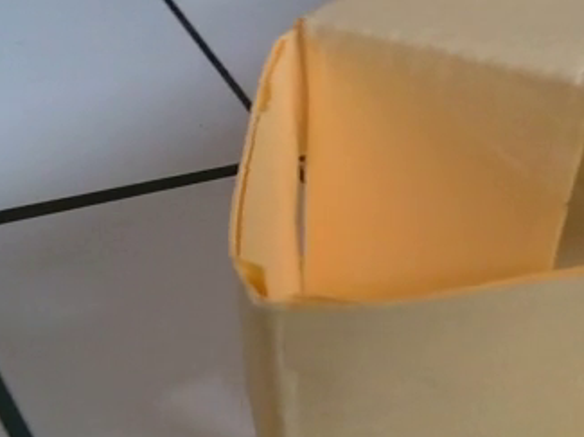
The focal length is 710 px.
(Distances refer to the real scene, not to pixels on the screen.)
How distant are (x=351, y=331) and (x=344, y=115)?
3.3 centimetres

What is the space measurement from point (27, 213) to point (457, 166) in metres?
0.123

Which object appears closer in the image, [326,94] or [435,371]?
[435,371]

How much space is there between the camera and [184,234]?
0.185 metres

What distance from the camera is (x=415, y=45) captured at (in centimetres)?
7.8

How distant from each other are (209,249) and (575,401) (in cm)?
12.4

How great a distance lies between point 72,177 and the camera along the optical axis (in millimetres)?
186

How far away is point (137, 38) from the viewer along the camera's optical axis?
23.2 cm

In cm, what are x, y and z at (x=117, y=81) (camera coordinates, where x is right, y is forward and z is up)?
(-4.8, 21.6, 3.8)

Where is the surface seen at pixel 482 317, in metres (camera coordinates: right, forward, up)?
(0.017, 0.063, -0.009)

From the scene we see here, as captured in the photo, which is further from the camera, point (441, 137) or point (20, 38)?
point (20, 38)

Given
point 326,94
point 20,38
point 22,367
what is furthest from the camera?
point 20,38

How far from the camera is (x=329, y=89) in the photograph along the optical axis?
0.280 feet

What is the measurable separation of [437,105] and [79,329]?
0.105 m

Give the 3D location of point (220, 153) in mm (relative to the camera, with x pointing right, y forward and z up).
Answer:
(-20, 210, 18)

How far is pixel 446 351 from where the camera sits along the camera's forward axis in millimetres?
64

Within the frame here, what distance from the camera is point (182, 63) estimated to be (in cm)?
23.1

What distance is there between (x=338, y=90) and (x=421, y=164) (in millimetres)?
13

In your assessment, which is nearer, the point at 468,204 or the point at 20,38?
the point at 468,204

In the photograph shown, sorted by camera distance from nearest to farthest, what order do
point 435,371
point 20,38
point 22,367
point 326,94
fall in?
point 435,371
point 326,94
point 22,367
point 20,38

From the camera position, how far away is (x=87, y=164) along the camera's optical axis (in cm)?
19.0

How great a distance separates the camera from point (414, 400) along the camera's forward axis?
0.220 ft

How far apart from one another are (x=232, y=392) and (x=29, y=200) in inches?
2.60
